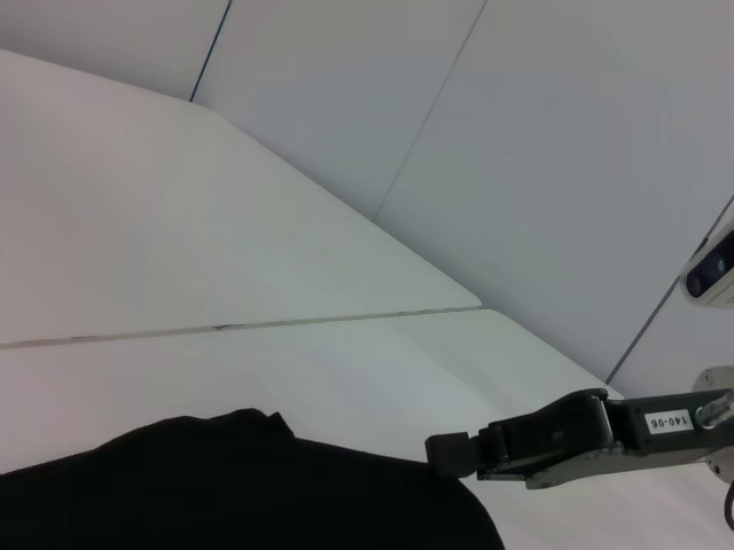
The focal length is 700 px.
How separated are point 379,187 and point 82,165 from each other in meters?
0.455

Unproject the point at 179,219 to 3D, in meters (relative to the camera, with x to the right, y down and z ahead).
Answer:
(-0.165, -0.055, 0.642)

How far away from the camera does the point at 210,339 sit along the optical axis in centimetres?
46.9

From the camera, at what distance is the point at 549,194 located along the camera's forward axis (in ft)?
2.876

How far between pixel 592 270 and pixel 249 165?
462 millimetres

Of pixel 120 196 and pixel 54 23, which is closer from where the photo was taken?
pixel 120 196

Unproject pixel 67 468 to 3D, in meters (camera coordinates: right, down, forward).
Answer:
(-0.125, 0.081, 0.301)

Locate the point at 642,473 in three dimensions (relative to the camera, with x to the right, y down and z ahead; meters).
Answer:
(0.250, 0.172, 0.623)

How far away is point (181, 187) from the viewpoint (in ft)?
2.385

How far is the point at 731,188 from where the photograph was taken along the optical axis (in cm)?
77.6

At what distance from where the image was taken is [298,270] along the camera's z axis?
2.204 ft

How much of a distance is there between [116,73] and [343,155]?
1.153ft

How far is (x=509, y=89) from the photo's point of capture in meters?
0.897

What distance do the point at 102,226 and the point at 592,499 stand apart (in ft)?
1.405

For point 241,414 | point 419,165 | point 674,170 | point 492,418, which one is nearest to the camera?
point 241,414

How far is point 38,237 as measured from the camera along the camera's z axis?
483mm

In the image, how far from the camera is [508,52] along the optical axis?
89.7 centimetres

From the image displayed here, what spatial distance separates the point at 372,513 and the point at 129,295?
0.226m

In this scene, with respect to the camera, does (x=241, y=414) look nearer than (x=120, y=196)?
Yes

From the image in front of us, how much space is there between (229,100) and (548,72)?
0.512 meters

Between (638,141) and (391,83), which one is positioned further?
(391,83)

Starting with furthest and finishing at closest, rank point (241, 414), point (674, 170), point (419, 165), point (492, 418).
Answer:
1. point (419, 165)
2. point (674, 170)
3. point (492, 418)
4. point (241, 414)

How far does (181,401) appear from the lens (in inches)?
15.38
